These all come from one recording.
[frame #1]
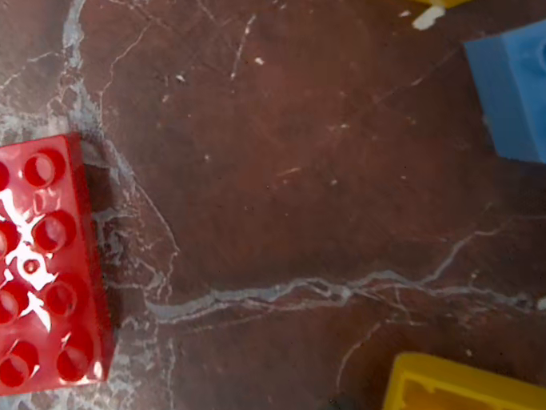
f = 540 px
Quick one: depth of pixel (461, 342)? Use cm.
18.2 cm

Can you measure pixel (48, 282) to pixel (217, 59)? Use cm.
7.6 cm

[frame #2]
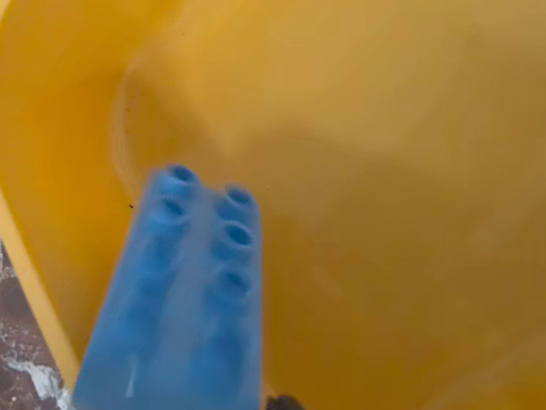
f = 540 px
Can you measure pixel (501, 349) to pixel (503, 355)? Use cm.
0.1 cm

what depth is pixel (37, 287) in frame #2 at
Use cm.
12.2 cm

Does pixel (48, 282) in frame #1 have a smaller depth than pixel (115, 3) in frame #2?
yes

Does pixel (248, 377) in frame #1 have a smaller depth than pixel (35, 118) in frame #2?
no

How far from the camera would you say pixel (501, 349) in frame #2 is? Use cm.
15.7 cm

